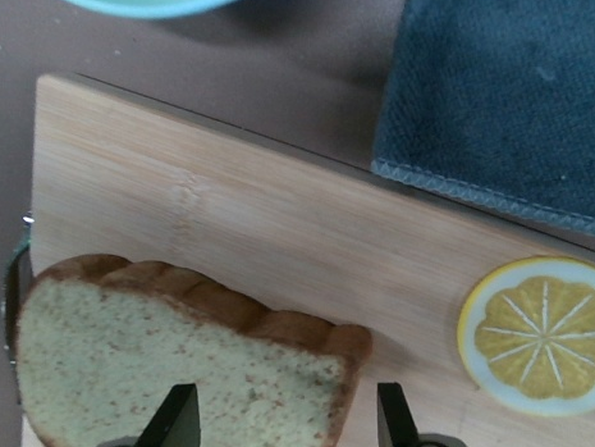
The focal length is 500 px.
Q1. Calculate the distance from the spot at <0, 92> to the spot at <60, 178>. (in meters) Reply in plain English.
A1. distance from the spot at <0, 92> to the spot at <60, 178> is roughly 0.048 m

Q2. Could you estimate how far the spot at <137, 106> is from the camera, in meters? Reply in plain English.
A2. From the lens, the spot at <137, 106> is about 0.183 m away.

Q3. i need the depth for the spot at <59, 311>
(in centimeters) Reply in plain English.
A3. The distance between the lens and the spot at <59, 311> is 20.3 cm.

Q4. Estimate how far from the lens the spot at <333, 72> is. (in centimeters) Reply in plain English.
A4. From where the picture was taken, the spot at <333, 72> is about 16.8 cm away.

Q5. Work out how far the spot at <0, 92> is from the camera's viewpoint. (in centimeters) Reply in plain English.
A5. The spot at <0, 92> appears at a camera distance of 21.2 cm.

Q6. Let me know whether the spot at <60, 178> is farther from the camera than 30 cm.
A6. No.

